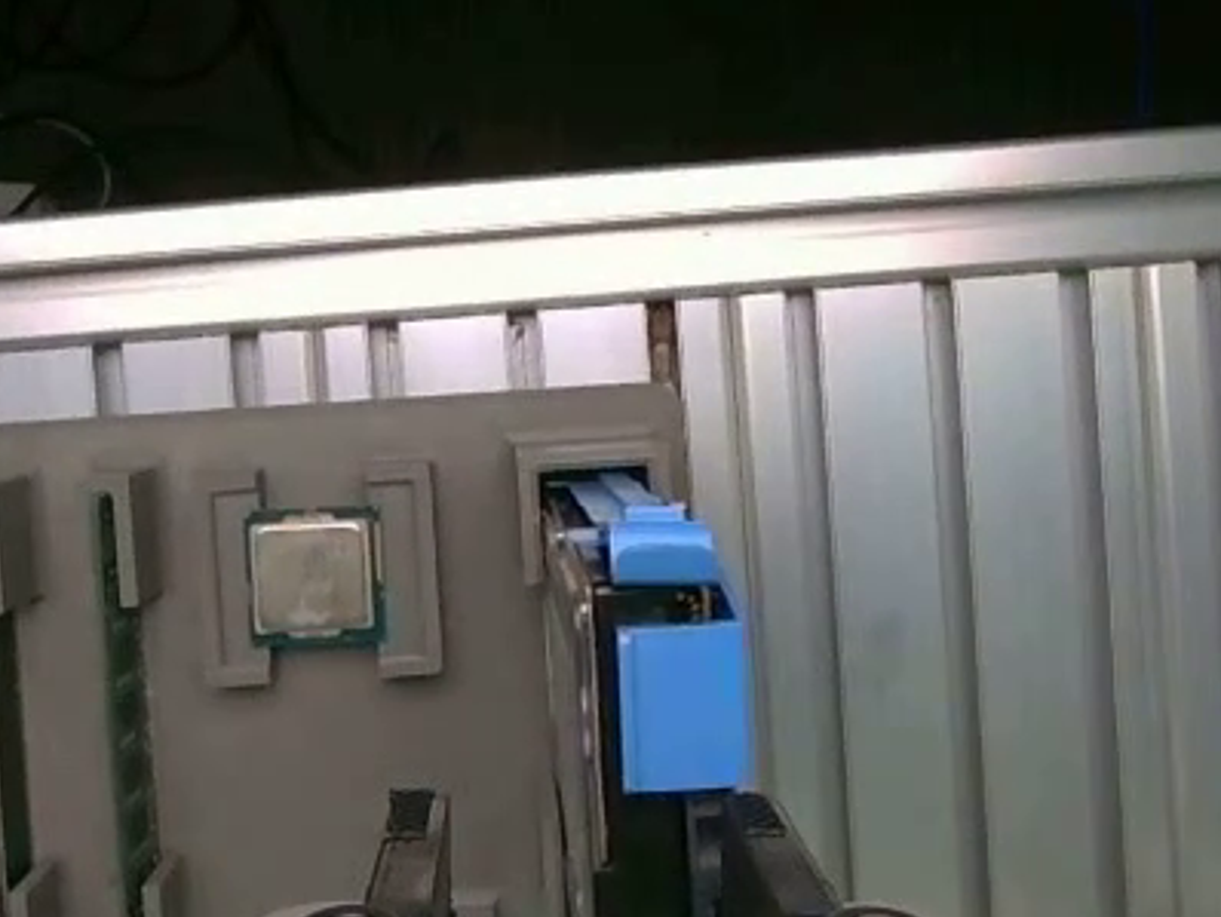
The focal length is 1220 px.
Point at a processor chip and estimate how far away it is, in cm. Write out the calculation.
Pixel: (314, 578)
Endpoints: (245, 580), (380, 573)
Apparent size = √((380 - 245)² + (580 - 573)²) = 135 px
Real size ≈ 3.7 cm
Distance = focal length · real size / apparent size = 1220 · 3.7 / 135 = 33.4 cm
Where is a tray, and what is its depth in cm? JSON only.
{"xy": [280, 801], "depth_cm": 34.4}
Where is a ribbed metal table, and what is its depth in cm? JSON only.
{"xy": [1075, 547], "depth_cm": 35.0}
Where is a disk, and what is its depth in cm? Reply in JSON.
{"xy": [673, 682], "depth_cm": 19.0}
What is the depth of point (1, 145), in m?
1.176
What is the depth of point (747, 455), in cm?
35.0
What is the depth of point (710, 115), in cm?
116.9
